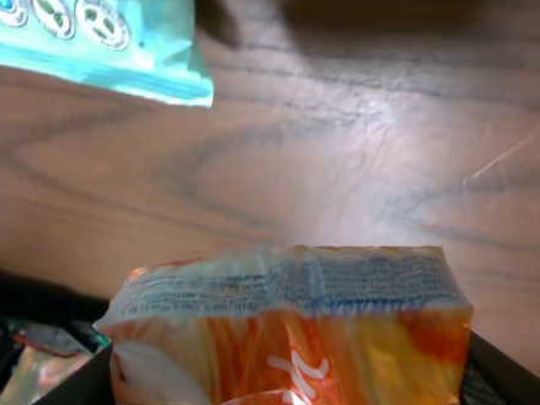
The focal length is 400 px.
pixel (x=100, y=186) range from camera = 20.5 centimeters.
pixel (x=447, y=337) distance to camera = 6.7 centimeters.
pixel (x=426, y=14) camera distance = 10.1 centimeters.
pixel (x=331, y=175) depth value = 15.5 centimeters.
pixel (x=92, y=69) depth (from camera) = 11.4 centimeters.
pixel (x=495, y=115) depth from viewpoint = 11.7 centimeters.
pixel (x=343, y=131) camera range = 13.7 centimeters.
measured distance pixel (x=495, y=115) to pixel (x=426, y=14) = 3.9 centimeters.
